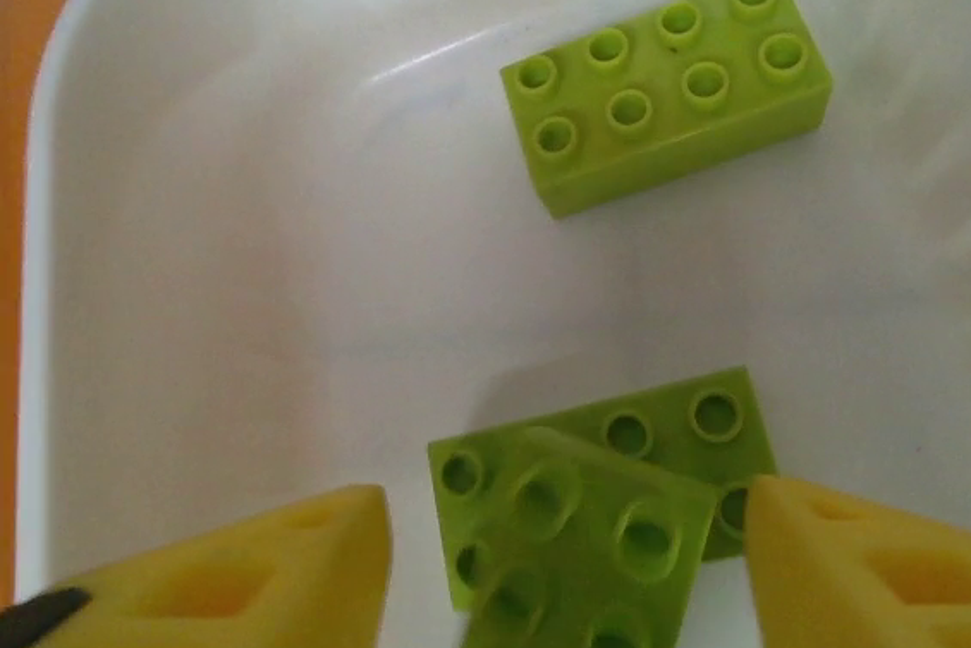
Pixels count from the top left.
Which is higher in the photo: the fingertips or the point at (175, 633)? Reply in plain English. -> In the photo, the fingertips appear higher than the point at (175, 633).
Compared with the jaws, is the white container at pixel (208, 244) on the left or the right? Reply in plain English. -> I'm going with left.
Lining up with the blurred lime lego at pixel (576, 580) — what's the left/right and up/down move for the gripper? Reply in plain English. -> The offset is 0.2 centimeters right and 1.9 centimeters down.
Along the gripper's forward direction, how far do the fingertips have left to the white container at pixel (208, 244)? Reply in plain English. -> It's 6.4 centimeters.
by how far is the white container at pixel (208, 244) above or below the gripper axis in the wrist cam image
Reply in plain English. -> I'd say 1.2 centimeters up.
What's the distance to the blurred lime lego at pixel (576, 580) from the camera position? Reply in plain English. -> That's 10.7 centimeters.
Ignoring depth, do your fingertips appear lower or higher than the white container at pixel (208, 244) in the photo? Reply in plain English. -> In the photo, the fingertips appear lower than the white container at pixel (208, 244).
